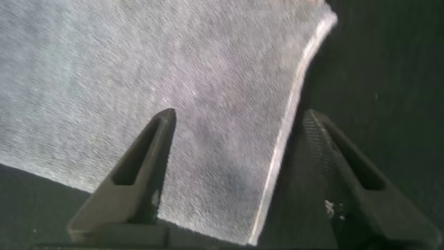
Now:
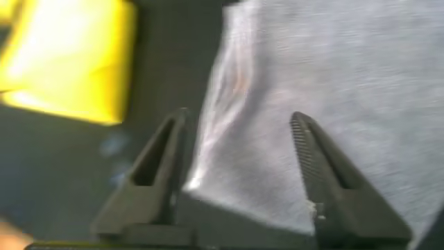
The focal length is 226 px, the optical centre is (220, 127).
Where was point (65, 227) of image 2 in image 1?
out of view
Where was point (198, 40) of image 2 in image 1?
out of view
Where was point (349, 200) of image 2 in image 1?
on the gripper
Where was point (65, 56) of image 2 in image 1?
out of view
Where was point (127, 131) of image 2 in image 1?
out of view
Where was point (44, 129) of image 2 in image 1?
out of view
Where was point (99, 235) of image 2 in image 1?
on the gripper
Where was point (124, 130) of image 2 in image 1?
out of view
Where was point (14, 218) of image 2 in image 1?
out of view
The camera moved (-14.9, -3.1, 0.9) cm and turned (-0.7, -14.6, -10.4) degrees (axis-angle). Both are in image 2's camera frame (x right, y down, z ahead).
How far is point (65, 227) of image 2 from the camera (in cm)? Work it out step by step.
Same point in image 1: out of view, so can't triangulate
Depth ≈ 31.2 cm
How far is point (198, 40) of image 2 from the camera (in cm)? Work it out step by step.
Same point in image 1: out of view, so can't triangulate
Depth ≈ 22.0 cm
